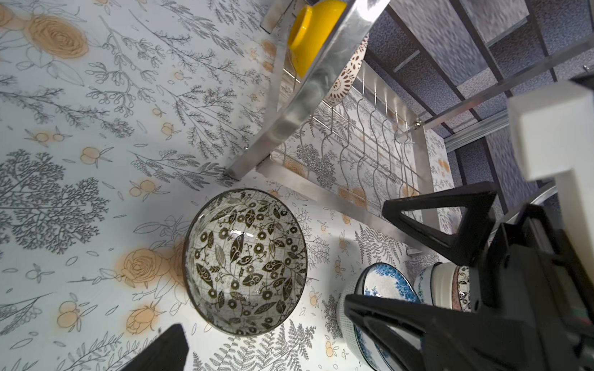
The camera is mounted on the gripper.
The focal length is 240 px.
the surface at (249, 193) depth value - 23 cm
viewer distance to the surface at (430, 79) - 67 cm
farther from camera (the surface at (273, 144) vs the surface at (332, 251)) - the surface at (332, 251)
the surface at (220, 223) observed depth - 24 cm
